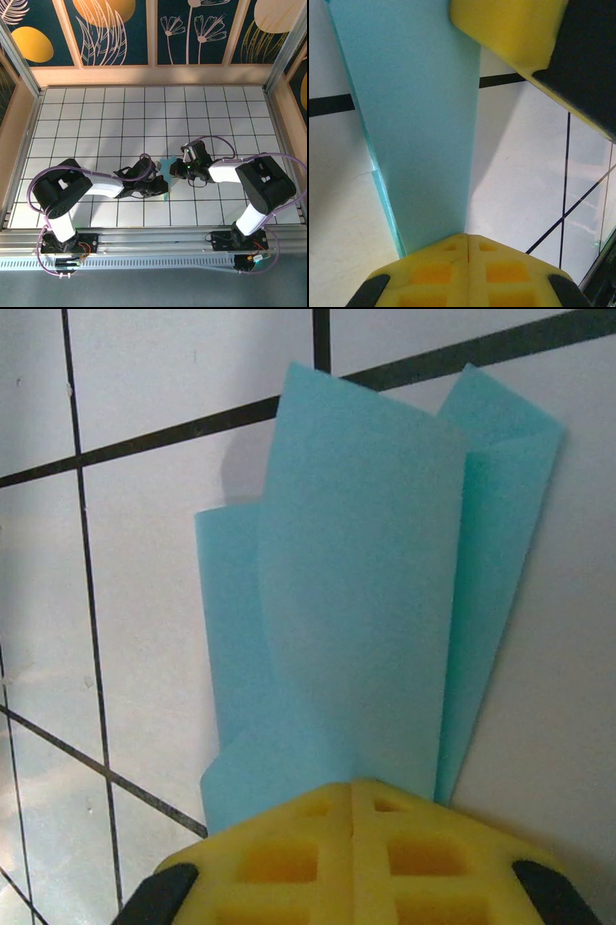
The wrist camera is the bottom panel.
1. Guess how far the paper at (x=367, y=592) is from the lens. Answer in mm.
About 85 millimetres.
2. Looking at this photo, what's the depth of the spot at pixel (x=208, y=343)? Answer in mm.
I'd estimate 108 millimetres.
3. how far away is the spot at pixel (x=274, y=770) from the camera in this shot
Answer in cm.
Approximately 11.0 centimetres.
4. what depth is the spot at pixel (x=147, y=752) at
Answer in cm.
Maybe 15.0 centimetres.
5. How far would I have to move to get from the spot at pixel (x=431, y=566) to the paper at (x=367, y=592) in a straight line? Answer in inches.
0.5 inches or so.
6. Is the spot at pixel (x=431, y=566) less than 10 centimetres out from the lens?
yep
